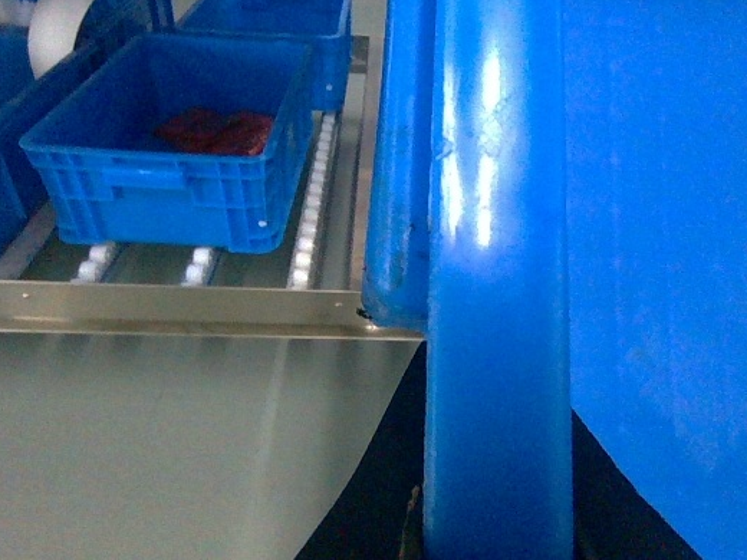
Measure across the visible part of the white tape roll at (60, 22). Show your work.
Actual size ≈ 8.6 cm
Edges: (34, 8), (77, 32)
Apparent size = √((77 − 34)² + (32 − 8)²) = 49 px
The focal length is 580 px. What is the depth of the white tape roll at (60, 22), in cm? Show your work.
Distance from the camera = focal length × actual size / apparent size = 580 × 8.6 / 49 = 101.8 cm
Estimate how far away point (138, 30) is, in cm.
124.0
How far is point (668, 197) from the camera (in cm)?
23.4
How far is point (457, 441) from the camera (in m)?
0.063
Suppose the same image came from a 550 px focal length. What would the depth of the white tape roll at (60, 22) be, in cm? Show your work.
Distance from the camera = focal length × actual size / apparent size = 550 × 8.6 / 49 = 96.5 cm
